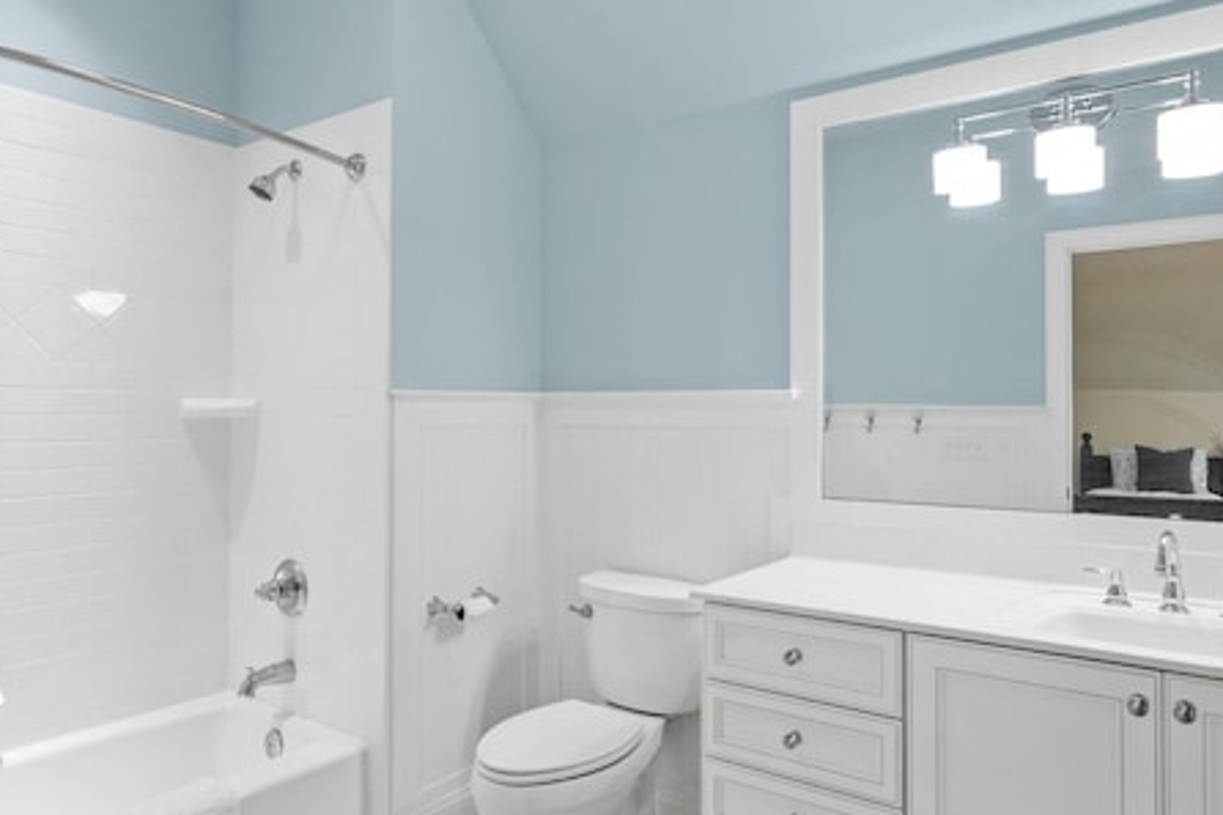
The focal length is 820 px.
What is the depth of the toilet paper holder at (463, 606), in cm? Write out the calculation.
Edge pixels: (425, 613), (499, 599)
Actual size ≈ 22.3 cm
Apparent size = √((499 − 425)² + (613 − 599)²) = 75 px
Depth = focal length × actual size ÷ apparent size = 820 × 22.3 ÷ 75 = 243.8 cm
